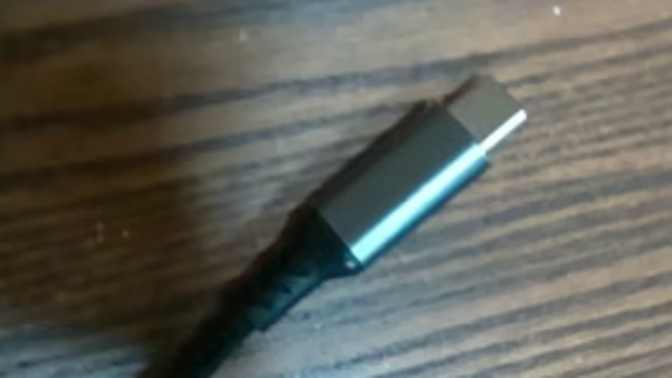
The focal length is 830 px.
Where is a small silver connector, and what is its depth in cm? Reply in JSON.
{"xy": [420, 162], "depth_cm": 10.2}
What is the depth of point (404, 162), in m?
0.10
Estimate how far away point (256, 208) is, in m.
0.11
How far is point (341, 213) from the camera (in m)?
0.10
